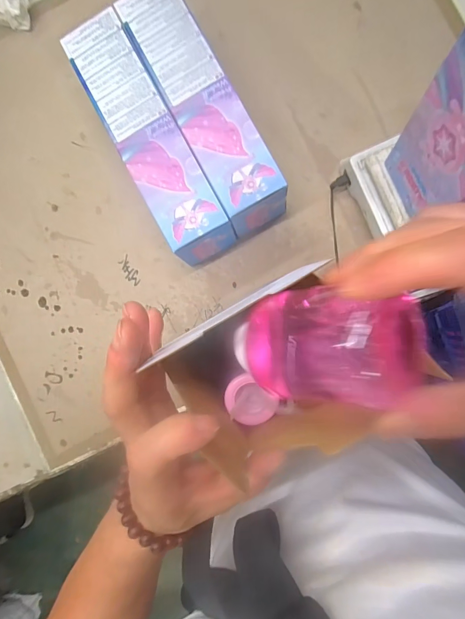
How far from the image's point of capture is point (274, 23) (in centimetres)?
59.7

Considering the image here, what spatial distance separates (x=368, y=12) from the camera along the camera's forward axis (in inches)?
22.80

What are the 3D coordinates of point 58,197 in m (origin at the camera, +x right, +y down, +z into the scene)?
(-0.295, -0.189, 0.618)

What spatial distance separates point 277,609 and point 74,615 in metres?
0.167

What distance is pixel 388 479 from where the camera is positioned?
282mm

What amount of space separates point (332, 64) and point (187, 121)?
28.2 centimetres

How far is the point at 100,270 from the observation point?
23.67 inches

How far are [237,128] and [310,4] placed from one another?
30.1 centimetres

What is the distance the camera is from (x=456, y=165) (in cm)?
34.2

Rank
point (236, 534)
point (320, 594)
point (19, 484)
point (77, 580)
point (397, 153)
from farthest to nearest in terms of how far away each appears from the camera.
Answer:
point (19, 484) → point (397, 153) → point (77, 580) → point (236, 534) → point (320, 594)

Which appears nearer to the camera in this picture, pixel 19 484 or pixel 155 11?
pixel 155 11

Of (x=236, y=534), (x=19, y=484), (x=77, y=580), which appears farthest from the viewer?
(x=19, y=484)

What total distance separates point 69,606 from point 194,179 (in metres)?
0.458

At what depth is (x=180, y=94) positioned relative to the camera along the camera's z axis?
48.9 centimetres

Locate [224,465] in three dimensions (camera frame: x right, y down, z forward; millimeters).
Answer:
(-4, 76, 168)

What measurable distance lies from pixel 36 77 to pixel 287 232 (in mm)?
510

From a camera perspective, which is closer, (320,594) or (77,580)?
(320,594)

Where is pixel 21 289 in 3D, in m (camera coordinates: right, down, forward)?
(-0.359, -0.033, 0.616)

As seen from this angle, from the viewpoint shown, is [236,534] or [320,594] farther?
[236,534]

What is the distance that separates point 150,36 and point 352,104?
1.025 ft

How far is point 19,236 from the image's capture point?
629 millimetres

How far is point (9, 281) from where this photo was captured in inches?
24.45

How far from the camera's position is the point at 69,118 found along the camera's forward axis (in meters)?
0.625
